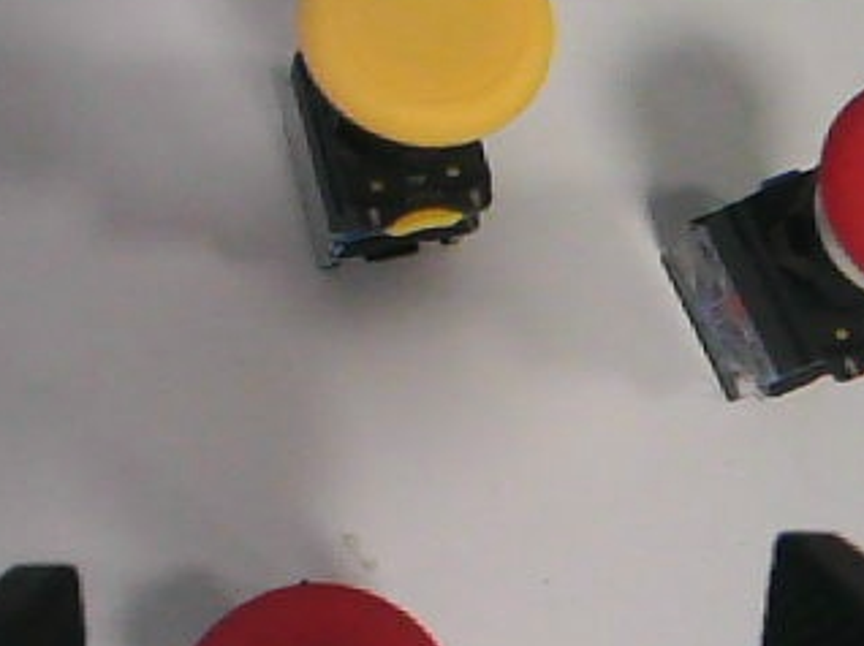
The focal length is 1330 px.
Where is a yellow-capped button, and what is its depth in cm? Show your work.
Position in the image: (427, 31)
Opposite edges: (300, 25), (552, 25)
Span in pixels = 552 - 300 = 252 px
Actual span ≈ 3.9 cm
Distance from the camera = focal length × actual span / span in pixels = 1330 × 3.9 / 252 = 20.6 cm
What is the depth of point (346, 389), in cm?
26.2
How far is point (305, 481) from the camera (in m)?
0.256
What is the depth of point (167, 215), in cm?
26.5
